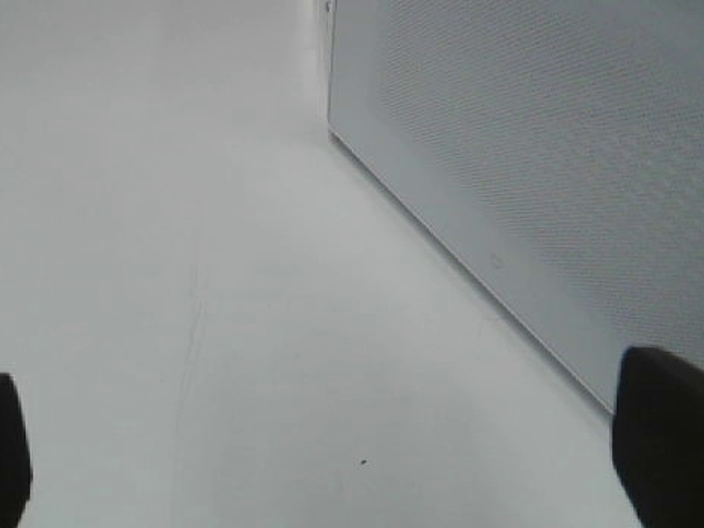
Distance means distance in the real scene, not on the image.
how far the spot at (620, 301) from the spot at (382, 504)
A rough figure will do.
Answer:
approximately 15 cm
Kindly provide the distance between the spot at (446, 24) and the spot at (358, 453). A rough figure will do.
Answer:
approximately 23 cm
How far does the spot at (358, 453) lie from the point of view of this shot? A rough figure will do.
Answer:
approximately 39 cm
